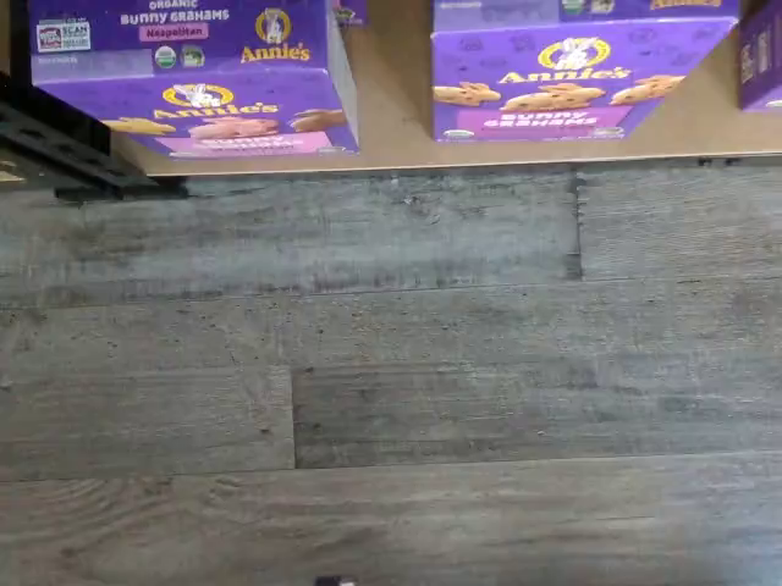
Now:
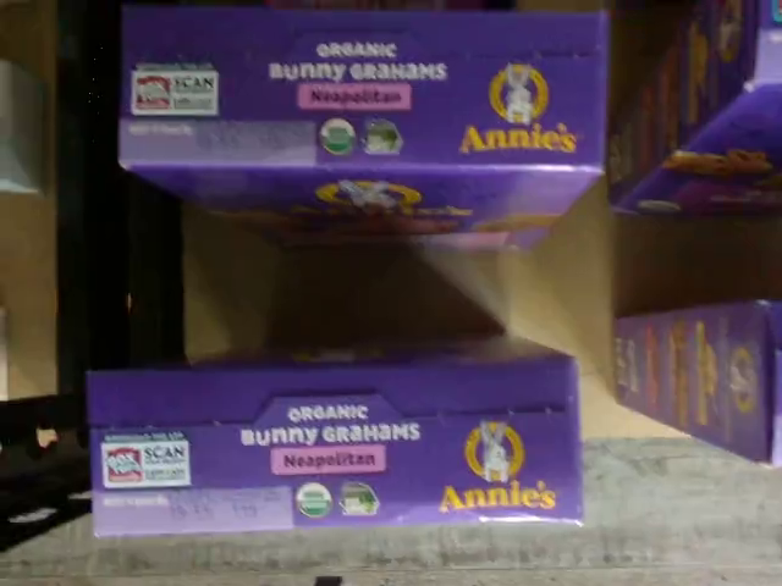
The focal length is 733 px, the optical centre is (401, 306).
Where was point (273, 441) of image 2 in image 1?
[140, 21]
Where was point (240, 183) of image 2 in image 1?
out of view
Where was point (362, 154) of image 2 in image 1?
out of view
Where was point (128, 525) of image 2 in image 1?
[53, 75]
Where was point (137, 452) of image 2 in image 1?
[58, 30]
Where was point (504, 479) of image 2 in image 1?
[278, 42]
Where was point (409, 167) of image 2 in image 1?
out of view
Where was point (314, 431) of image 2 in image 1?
[165, 15]
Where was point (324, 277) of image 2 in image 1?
hidden
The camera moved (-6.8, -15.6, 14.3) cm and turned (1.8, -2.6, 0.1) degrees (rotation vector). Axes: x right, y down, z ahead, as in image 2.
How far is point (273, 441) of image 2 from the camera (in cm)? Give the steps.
In image 1: (140, 21)
Lens distortion: small
Corrected for the turn = (140, 21) rotated by (-1.8, 2.6, -0.1) degrees = (179, 52)
Parallax in y = 52 - 441 = -389 px
Pixels from centre = 52 - 306 = -254 px
Depth = (focal length × move down - pixels from centre × move ahead) / parallax = (733 × (-15.6) - (-254) × 14.3) / (-389) = (-11434.8 - (-3632.2)) / (-389) = -7802.6 / (-389) = 20.1 cm
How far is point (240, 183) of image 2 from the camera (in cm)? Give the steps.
In image 1: out of view, so can't triangulate
Depth by eye ≈ 22.7 cm
